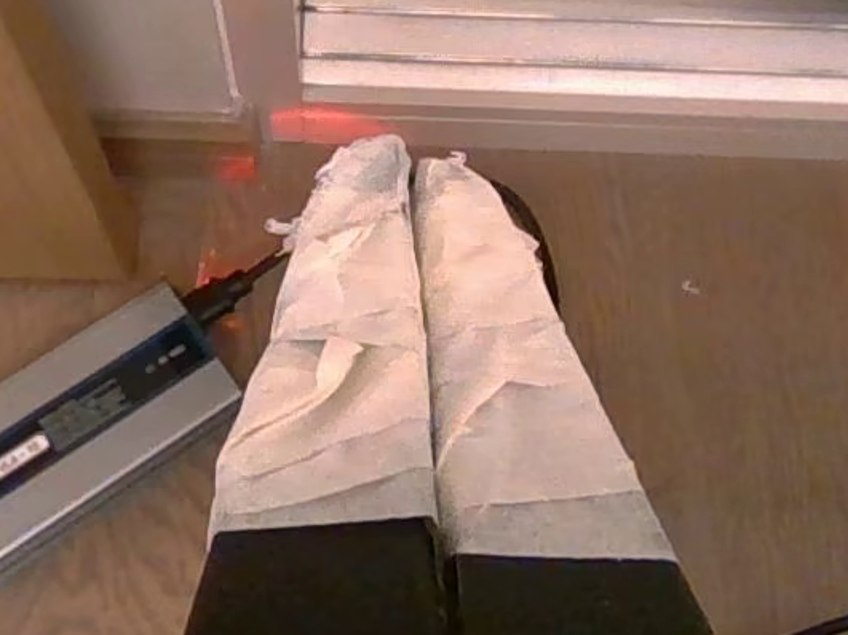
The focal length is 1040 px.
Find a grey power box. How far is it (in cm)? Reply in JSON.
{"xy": [96, 412], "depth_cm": 66.3}
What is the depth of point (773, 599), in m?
0.653
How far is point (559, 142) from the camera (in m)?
0.785
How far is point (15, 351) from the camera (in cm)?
73.6
